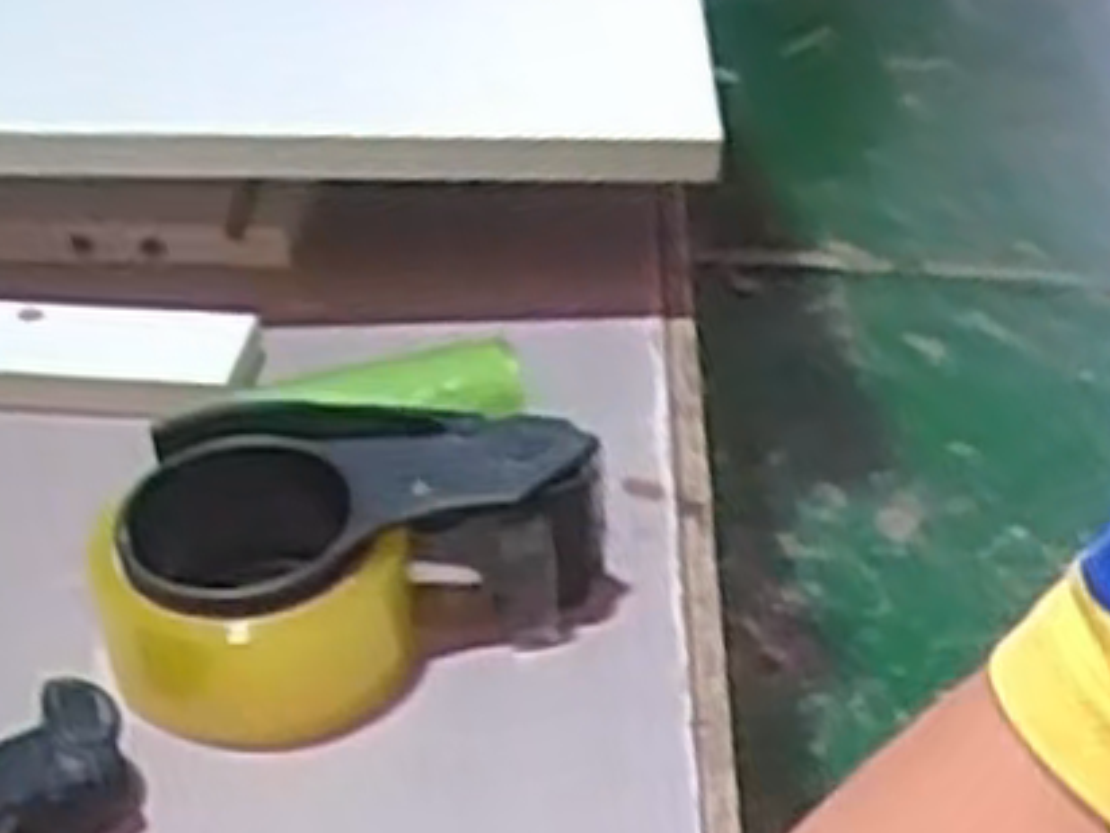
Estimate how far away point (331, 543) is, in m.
0.605
